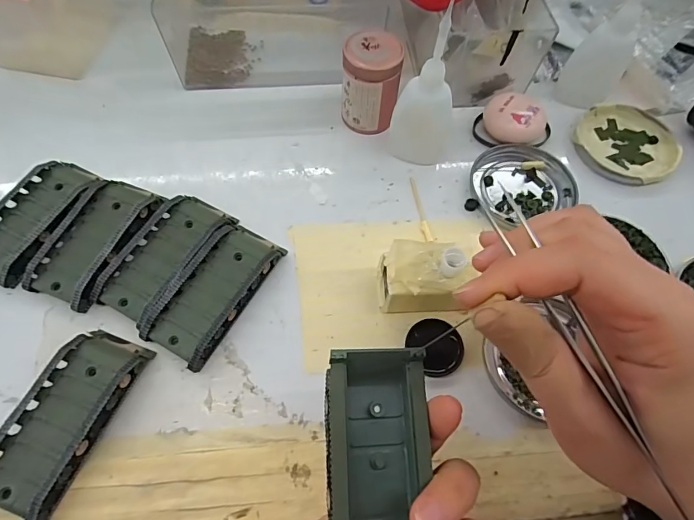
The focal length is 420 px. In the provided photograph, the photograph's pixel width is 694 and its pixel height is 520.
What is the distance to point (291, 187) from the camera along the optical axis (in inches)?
12.90

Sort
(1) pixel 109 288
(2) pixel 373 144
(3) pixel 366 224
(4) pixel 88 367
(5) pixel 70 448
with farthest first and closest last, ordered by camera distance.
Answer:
(2) pixel 373 144 → (3) pixel 366 224 → (1) pixel 109 288 → (4) pixel 88 367 → (5) pixel 70 448

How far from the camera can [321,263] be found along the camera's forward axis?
298mm

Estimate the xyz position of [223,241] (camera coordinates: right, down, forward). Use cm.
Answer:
(-8.4, -1.3, 28.9)

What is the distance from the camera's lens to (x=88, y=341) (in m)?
0.257

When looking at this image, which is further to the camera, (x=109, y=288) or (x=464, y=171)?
(x=464, y=171)

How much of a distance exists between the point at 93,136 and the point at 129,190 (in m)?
0.082

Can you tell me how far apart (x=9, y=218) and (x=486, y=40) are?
0.366m

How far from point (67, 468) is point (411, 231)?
24.8 cm

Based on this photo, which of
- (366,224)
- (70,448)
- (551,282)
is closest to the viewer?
(551,282)

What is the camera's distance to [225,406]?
253 millimetres

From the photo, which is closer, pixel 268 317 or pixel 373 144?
pixel 268 317

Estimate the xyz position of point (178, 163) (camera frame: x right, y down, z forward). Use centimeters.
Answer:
(-13.4, -7.7, 33.9)

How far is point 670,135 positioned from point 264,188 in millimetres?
336

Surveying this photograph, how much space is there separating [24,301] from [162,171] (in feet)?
0.427

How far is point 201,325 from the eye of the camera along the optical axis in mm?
264

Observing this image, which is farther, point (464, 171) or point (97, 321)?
point (464, 171)

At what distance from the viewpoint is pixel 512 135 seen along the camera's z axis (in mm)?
341

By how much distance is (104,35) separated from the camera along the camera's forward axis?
0.384 m

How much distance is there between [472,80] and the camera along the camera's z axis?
36.0 cm

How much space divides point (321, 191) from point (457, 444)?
198 mm

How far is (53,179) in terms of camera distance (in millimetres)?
311

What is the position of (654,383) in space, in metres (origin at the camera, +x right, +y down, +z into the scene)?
(0.102, 0.041, 0.141)
